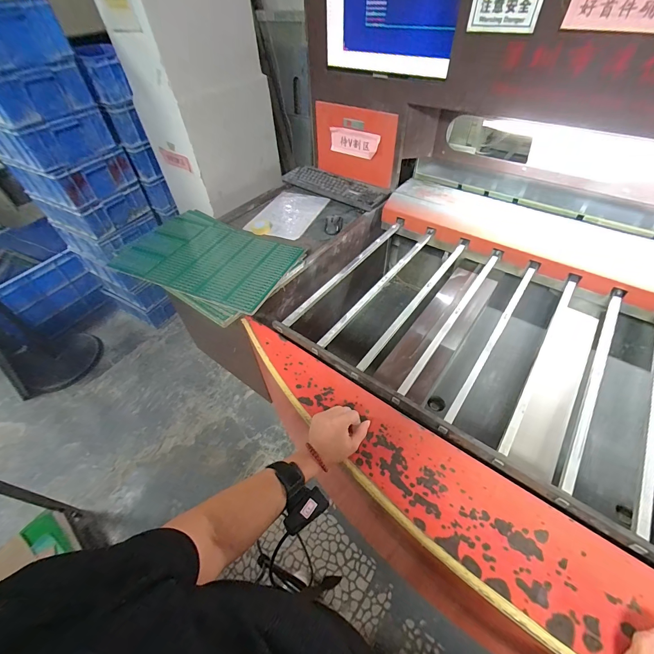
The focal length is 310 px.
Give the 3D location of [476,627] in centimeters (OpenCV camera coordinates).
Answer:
(48.3, 97.3, 101.9)

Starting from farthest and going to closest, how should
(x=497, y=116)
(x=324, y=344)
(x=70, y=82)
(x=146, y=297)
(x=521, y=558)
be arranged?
(x=146, y=297), (x=70, y=82), (x=497, y=116), (x=324, y=344), (x=521, y=558)

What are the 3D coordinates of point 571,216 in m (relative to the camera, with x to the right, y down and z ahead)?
(0.802, -0.362, 1.032)

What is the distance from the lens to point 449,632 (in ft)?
3.365

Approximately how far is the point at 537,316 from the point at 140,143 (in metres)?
1.872

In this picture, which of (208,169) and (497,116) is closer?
(497,116)

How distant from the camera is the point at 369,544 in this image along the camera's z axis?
1169 mm

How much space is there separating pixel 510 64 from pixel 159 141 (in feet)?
4.689

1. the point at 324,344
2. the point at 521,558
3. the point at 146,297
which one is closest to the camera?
the point at 521,558

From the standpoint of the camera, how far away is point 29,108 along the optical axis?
119.5 cm

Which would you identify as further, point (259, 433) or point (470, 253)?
point (259, 433)

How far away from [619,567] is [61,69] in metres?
2.141

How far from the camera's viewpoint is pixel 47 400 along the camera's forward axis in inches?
66.43

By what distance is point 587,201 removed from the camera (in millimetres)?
1047

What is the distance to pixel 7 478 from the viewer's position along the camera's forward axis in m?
1.448

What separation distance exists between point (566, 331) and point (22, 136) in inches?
76.70

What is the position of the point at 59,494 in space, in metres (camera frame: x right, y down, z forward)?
(-1.108, 0.692, 1.303)

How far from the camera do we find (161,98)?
1272 millimetres

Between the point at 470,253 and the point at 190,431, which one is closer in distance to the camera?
the point at 470,253

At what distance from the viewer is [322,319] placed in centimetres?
112.4

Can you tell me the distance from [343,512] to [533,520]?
35.72 inches

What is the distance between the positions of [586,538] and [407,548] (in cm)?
82.3

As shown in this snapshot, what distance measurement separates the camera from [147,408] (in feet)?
5.254
